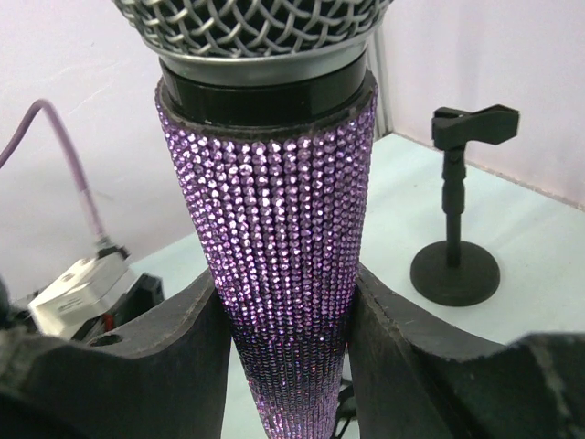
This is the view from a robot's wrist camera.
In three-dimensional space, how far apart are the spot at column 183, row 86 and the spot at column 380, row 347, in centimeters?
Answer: Around 6.7 cm.
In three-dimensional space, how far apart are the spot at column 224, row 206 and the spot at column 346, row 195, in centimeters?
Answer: Around 2.4 cm.
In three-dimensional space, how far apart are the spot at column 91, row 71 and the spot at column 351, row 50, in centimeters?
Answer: Around 67.4 cm.
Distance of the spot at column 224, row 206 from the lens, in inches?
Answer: Around 2.9 in.
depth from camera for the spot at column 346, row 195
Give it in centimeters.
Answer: Around 7.7 cm.
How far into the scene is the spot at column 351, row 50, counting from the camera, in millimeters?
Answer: Around 61 mm.
